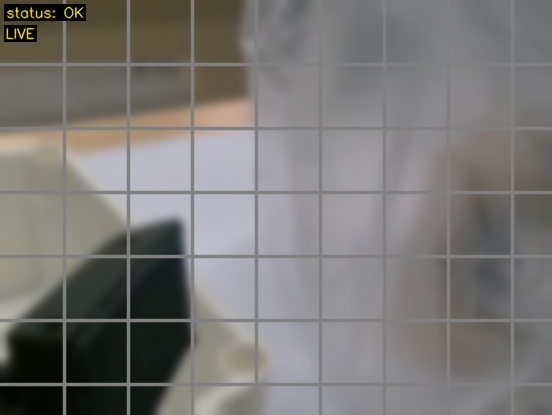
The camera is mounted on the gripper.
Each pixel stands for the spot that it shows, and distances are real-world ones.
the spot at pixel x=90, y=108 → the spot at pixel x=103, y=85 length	0.2 meters
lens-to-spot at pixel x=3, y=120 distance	2.0 meters
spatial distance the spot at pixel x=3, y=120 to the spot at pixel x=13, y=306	1.9 meters
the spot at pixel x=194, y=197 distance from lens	0.4 meters
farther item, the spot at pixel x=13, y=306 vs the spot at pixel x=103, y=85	The spot at pixel x=103, y=85
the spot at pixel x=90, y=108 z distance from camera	2.2 meters
